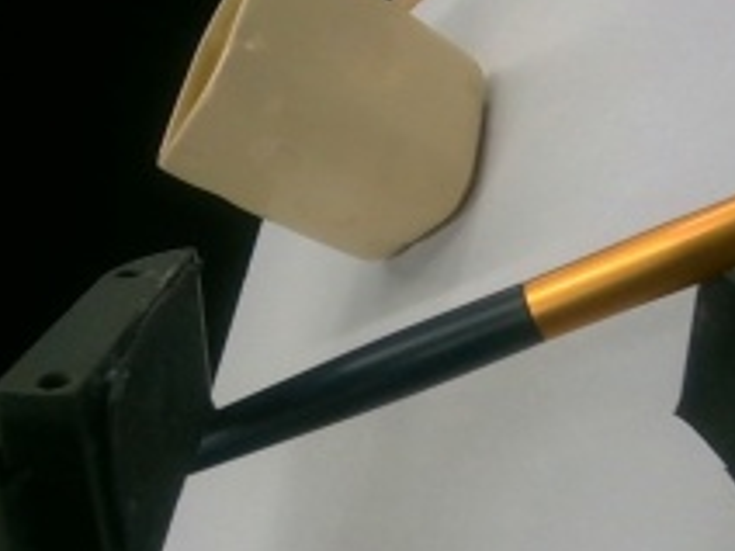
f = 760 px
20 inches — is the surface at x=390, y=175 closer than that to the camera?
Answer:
Yes
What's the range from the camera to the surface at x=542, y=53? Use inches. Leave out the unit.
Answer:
12.0
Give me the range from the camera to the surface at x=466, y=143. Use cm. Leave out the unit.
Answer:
30.4
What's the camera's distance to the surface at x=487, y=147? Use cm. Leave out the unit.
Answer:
31.4
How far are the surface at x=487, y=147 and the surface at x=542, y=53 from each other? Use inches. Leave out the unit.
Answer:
1.7
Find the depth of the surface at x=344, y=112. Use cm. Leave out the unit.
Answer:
27.9
